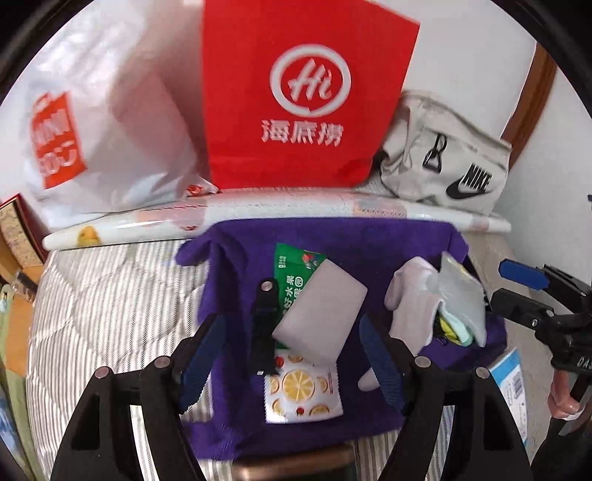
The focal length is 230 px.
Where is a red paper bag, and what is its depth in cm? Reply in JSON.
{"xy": [303, 82], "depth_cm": 18.3}
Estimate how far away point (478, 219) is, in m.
0.317
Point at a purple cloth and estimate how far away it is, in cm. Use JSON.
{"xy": [370, 249], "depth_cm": 25.9}
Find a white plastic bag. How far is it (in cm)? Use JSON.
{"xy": [128, 111], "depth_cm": 13.1}
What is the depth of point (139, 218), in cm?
20.6
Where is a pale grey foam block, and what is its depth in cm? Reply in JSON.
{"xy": [315, 328], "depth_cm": 16.5}
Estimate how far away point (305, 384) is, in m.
0.166
